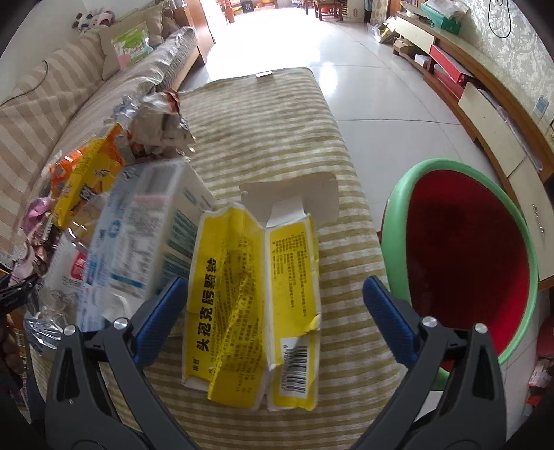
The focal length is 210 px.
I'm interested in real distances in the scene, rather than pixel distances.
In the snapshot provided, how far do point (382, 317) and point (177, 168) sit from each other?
14.3 centimetres

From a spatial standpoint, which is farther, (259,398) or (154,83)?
(154,83)

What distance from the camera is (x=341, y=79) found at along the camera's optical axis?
976 millimetres

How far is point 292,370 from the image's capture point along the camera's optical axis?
0.306ft

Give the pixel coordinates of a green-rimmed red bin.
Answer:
(464,262)

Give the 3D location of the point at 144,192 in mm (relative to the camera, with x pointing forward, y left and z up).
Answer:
(119, 85, 16)

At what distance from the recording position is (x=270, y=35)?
59.88 inches

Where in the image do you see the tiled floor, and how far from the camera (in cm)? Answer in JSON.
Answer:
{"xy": [364, 86], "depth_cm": 92.6}

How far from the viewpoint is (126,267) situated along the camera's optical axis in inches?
3.83

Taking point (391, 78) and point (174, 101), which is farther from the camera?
point (391, 78)

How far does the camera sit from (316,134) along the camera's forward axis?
0.18 meters

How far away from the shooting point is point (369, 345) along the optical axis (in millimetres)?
106

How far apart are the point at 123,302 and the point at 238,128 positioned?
187mm

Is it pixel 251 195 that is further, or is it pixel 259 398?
pixel 251 195

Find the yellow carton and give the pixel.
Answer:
[252,311]

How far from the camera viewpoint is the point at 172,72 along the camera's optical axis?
0.81 meters

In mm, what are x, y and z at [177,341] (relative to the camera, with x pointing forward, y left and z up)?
(123, 71, -90)

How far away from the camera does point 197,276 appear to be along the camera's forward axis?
0.345ft

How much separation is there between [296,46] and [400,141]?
1.24 meters

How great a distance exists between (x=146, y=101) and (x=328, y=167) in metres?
0.15
